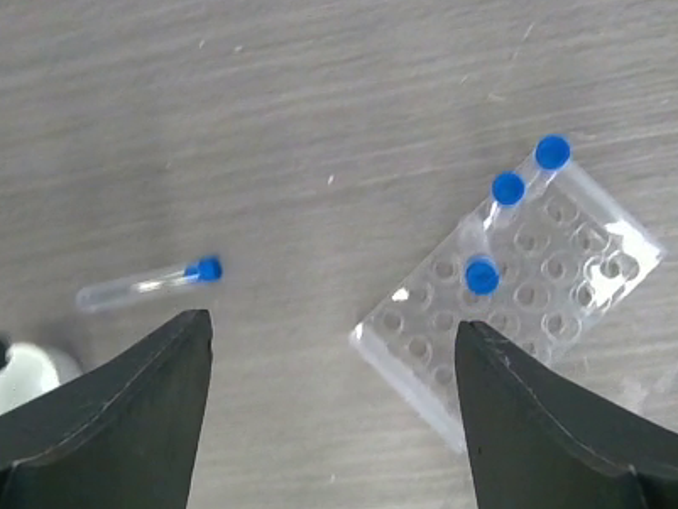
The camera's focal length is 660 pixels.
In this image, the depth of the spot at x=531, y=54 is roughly 34.0cm.
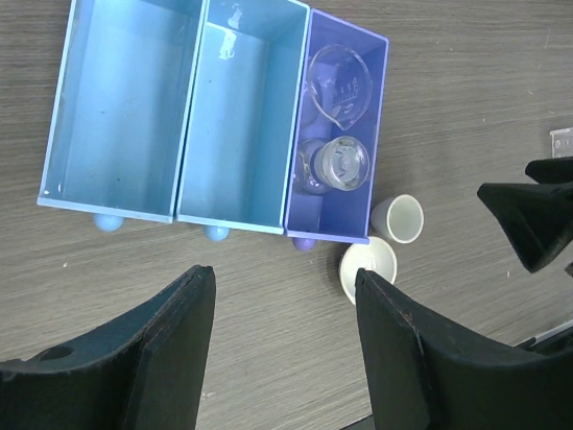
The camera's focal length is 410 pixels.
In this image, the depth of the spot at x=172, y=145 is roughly 29.5cm.
